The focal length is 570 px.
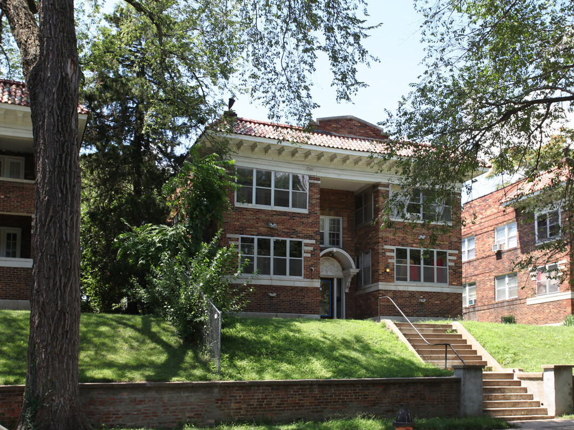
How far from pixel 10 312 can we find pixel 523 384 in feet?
47.8

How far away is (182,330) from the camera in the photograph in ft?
50.5

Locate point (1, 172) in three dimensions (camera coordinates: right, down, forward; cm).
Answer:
(-1080, -159, 2165)

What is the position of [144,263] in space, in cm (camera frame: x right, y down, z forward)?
(-433, 148, 1730)

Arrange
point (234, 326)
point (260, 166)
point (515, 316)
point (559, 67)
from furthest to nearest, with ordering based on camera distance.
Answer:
point (515, 316) → point (260, 166) → point (234, 326) → point (559, 67)

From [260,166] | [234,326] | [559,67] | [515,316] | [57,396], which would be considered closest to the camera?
[57,396]

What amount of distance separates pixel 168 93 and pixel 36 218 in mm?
8505

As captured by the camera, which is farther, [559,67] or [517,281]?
[517,281]

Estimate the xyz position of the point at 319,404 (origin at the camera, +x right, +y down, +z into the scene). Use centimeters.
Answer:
(76, 446, 1328)

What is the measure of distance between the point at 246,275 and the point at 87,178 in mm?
8050

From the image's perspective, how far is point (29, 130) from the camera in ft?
66.1

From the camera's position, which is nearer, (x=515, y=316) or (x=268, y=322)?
(x=268, y=322)

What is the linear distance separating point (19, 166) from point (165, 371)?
41.2ft

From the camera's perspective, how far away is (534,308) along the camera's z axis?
2818 cm

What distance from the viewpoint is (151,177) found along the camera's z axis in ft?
73.9

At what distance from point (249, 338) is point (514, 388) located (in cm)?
745

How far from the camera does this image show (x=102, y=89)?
22653 millimetres

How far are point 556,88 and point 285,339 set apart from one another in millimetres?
9806

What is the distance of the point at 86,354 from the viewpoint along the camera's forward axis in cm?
1379

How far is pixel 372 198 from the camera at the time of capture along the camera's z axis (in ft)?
84.1

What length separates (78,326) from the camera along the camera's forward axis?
10652 millimetres

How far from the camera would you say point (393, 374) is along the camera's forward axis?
47.7 feet
